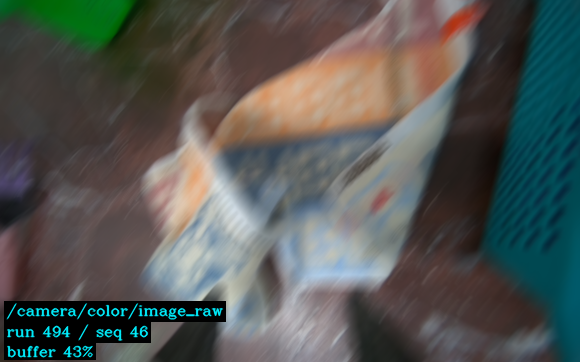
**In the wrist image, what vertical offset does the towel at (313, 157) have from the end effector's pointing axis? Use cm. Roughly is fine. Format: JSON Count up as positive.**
{"up_cm": 2}

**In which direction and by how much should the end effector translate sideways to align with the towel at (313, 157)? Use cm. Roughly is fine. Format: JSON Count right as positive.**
{"right_cm": 3}

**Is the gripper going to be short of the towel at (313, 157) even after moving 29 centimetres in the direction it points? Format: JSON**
{"estimate": false}

